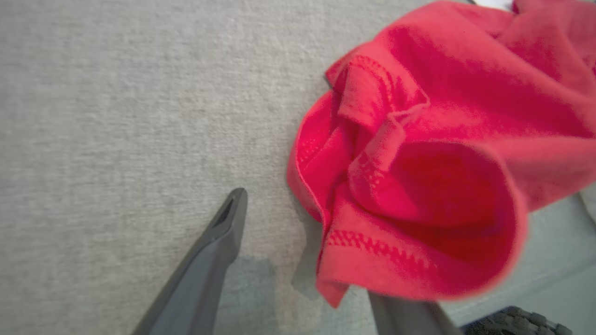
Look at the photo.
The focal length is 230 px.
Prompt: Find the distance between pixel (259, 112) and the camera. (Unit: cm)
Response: 11.6 cm

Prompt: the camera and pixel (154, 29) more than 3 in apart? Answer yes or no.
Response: yes

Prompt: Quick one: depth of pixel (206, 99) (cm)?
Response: 11.1 cm

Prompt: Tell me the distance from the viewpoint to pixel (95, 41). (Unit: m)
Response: 0.102 m

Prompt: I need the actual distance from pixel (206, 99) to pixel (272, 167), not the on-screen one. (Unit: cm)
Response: 4.6 cm

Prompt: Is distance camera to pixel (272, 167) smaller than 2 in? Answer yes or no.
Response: no

